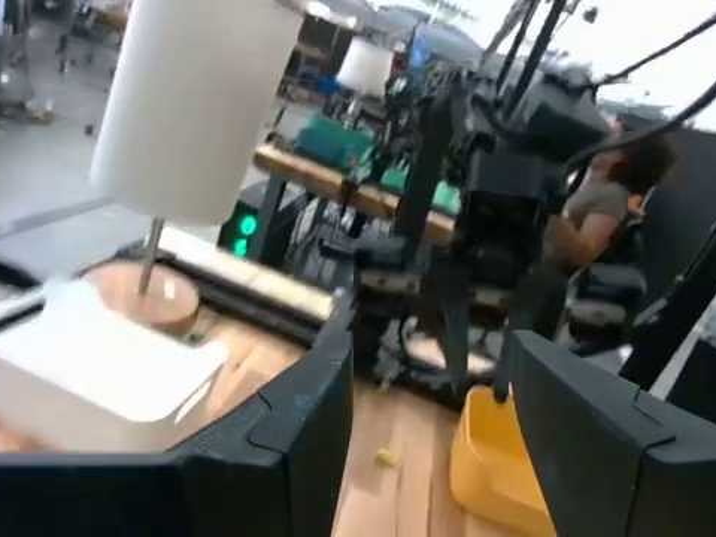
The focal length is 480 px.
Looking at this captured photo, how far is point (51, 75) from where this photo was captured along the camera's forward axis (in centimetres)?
480.0

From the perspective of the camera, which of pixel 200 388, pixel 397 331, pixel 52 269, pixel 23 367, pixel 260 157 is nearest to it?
pixel 23 367

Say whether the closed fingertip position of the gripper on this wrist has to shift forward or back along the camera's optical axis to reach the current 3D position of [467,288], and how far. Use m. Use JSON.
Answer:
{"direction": "forward", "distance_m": 0.189}

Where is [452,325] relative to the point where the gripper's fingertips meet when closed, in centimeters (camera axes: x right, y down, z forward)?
(3.8, 1.4, 17.2)

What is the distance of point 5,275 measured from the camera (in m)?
0.573

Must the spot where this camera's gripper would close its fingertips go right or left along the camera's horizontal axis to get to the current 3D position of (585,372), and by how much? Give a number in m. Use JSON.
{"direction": "right", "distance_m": 0.021}

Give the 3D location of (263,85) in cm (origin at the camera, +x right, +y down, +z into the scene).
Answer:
(-9.8, -19.1, 51.3)

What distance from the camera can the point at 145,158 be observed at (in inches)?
19.98

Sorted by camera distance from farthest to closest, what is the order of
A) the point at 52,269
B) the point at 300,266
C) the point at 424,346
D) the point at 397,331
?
1. the point at 300,266
2. the point at 52,269
3. the point at 424,346
4. the point at 397,331

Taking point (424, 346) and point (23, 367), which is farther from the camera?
point (424, 346)

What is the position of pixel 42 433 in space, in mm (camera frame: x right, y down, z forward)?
(-272, 143, 434)

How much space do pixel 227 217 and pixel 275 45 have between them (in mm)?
202

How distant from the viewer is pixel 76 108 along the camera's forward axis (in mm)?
4261

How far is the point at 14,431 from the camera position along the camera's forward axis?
1.453ft

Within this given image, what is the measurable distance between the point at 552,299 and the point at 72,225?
2.811 metres

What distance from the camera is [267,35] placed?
1.566 feet

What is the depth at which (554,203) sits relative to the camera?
0.289 m

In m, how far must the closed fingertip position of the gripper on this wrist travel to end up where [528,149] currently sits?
0.259

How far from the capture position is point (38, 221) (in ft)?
8.252

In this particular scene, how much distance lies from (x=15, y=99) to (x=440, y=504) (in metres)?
4.442

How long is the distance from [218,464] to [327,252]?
8.960 ft

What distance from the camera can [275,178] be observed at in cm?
175.3

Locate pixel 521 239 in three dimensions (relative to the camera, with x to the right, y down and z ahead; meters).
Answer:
(0.107, -0.019, 0.309)

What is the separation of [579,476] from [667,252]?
12.770 ft

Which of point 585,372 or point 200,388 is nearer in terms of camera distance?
point 585,372

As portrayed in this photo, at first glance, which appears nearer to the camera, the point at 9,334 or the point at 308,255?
the point at 9,334
